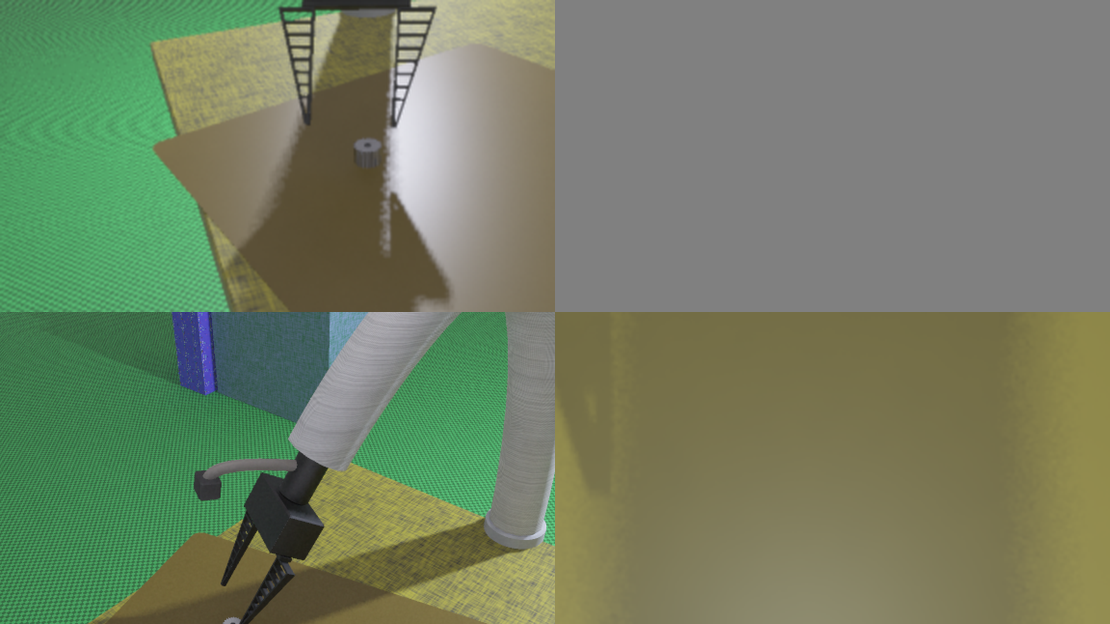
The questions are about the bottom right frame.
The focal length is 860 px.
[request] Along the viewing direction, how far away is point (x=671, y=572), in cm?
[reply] 20.3
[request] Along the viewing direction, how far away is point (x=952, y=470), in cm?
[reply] 20.9
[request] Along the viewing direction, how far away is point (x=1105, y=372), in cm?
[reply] 21.5
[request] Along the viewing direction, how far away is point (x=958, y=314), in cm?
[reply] 21.8
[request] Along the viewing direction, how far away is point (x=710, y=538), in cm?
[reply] 20.5
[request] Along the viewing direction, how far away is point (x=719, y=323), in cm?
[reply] 21.7
